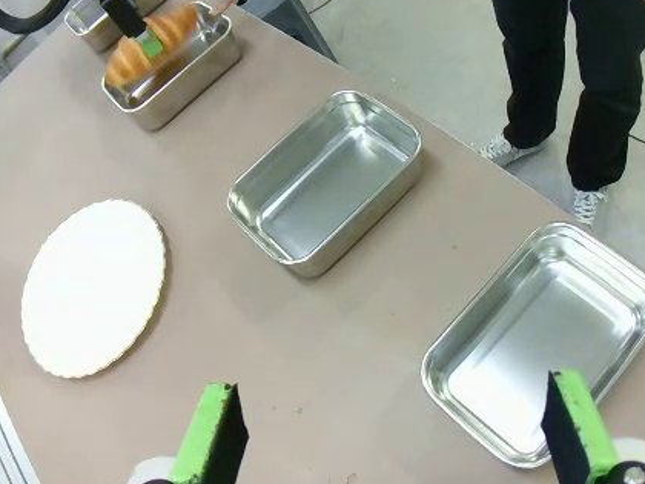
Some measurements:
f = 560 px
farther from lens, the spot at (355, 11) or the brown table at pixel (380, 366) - The spot at (355, 11)
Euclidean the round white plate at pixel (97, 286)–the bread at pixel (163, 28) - 0.33 meters
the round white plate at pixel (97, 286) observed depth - 0.61 meters
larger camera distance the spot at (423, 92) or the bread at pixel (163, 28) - The spot at (423, 92)
